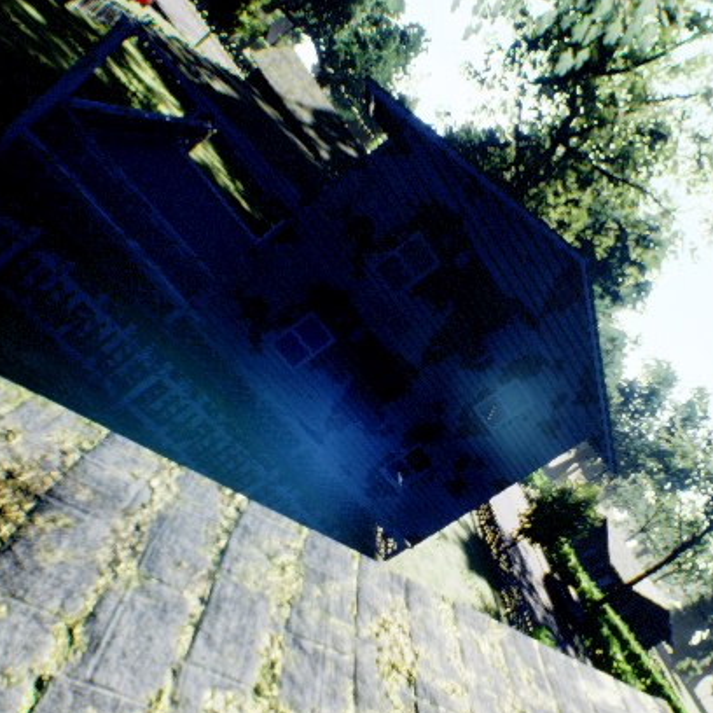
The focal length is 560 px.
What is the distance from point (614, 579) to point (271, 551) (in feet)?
218

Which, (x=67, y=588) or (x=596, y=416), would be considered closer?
(x=67, y=588)

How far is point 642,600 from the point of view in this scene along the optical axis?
55493 millimetres

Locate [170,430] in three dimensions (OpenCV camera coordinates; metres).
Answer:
(-3.86, 1.63, 12.40)

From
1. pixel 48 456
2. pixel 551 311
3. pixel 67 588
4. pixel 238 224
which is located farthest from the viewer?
pixel 238 224

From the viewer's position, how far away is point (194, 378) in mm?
15847

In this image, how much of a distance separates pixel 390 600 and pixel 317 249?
12789mm

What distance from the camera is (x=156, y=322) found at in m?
15.9

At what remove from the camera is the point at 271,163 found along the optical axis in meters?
14.5

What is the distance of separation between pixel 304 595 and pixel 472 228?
523 inches

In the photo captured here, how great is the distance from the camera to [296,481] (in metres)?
16.8

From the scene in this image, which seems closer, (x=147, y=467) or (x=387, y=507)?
(x=147, y=467)

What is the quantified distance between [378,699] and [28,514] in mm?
1604

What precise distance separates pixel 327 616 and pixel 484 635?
115cm

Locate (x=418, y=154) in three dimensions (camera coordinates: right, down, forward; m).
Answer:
(1.61, -4.82, 14.24)

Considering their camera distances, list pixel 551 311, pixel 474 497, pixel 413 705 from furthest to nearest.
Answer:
pixel 474 497, pixel 551 311, pixel 413 705

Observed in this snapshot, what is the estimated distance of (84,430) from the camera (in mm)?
2857

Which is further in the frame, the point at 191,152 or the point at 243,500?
the point at 191,152

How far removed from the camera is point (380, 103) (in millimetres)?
15106

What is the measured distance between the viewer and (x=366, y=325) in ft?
51.3

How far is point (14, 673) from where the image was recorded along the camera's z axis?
67.9 inches

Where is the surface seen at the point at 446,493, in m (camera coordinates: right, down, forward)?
(2.93, 4.40, 17.30)

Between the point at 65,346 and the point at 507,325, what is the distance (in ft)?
34.5
